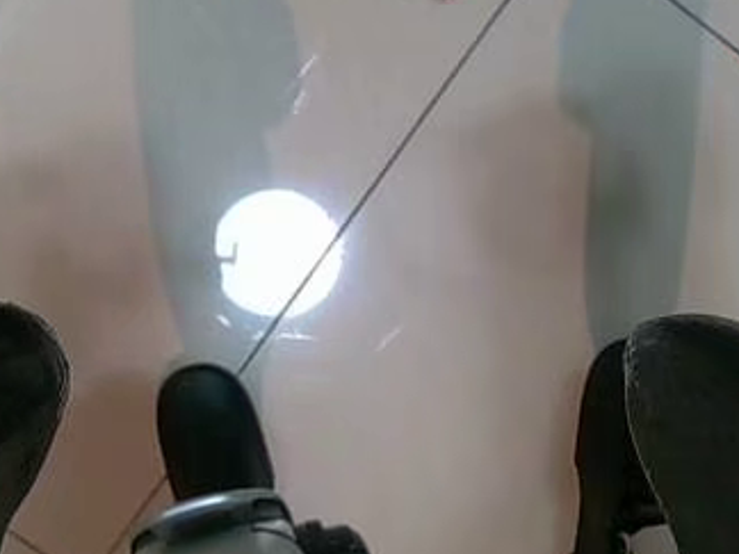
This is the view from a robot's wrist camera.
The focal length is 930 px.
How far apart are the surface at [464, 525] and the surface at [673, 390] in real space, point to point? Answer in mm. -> Around 618 mm
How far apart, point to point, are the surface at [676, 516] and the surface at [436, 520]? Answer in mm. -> Around 609 mm
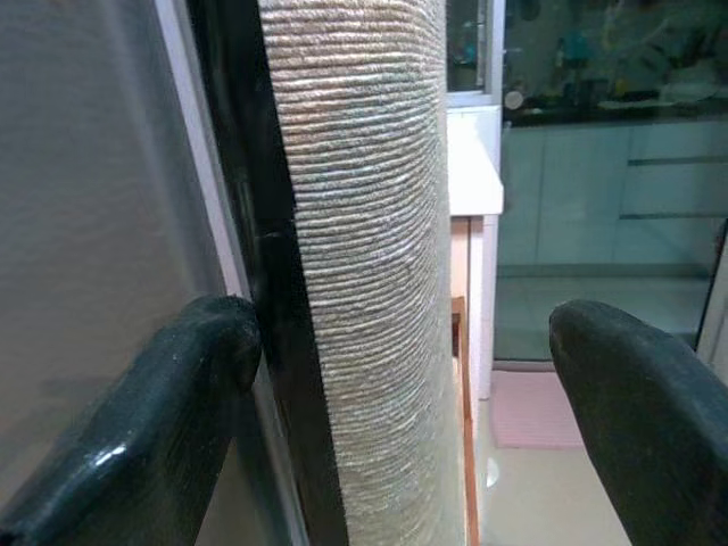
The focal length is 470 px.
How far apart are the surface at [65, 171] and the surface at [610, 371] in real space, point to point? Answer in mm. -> Around 107 mm
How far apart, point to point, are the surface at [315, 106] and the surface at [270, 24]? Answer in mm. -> Around 14 mm
